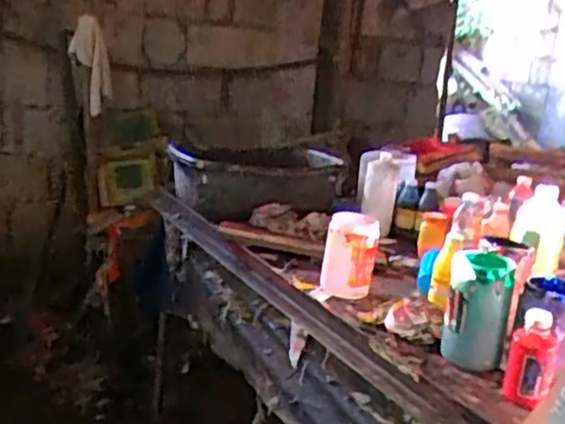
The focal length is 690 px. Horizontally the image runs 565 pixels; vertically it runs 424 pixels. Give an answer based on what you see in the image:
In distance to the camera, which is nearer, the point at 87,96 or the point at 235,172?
the point at 235,172

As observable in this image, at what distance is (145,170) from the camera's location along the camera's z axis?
2473mm

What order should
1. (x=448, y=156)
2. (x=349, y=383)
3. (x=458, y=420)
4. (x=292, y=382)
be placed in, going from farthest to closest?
1. (x=448, y=156)
2. (x=292, y=382)
3. (x=349, y=383)
4. (x=458, y=420)

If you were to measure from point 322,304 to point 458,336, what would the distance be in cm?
25.8

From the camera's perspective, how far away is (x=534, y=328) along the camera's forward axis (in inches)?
37.01

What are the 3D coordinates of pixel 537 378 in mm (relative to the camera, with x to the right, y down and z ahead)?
(348, 228, 943)

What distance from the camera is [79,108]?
8.904ft

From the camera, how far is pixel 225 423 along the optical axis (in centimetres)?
213.0

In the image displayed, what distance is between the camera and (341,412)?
1.115 meters

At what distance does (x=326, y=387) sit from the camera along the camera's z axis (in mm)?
1154

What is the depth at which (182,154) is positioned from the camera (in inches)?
68.74

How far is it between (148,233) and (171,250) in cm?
57.1

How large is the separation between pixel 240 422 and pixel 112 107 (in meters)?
1.393

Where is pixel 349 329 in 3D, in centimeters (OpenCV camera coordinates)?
(10.8, 18.9, 111.2)

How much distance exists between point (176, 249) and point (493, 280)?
952 millimetres

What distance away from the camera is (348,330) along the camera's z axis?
1.110 meters

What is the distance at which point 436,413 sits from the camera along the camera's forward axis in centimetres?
89.4

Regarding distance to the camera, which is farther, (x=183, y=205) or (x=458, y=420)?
(x=183, y=205)

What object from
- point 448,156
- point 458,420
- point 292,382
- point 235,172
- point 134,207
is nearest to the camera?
point 458,420

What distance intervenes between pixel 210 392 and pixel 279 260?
32.72 inches

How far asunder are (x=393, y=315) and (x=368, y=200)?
549 millimetres

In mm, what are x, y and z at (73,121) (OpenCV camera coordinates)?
(-841, -362, 2766)

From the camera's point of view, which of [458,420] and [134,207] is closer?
[458,420]
